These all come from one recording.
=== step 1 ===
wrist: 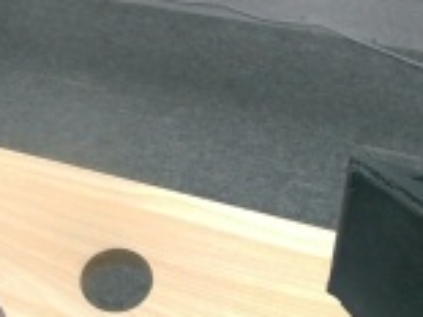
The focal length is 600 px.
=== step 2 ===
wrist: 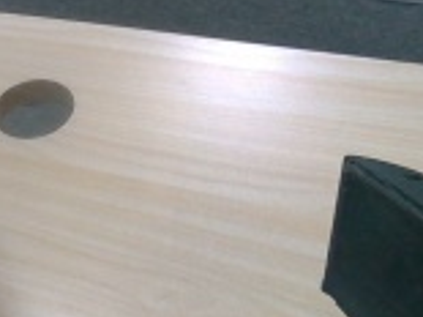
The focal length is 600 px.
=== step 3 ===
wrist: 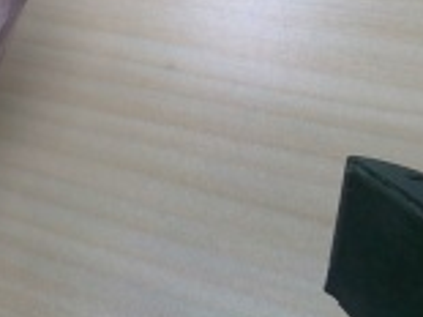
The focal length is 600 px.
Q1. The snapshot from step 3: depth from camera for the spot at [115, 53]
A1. 0.6 feet

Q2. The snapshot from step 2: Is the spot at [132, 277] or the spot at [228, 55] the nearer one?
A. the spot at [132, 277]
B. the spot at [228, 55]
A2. A.

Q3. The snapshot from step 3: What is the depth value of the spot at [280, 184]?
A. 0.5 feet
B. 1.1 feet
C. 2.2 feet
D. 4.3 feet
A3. A.

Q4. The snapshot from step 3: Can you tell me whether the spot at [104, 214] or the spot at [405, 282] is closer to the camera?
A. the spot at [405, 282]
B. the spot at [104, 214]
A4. A.

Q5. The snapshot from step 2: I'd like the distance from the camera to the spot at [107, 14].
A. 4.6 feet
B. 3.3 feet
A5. A.

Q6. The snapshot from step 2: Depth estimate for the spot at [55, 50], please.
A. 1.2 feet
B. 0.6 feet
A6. A.

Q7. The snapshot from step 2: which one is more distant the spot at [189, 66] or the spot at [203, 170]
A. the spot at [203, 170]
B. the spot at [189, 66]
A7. B.

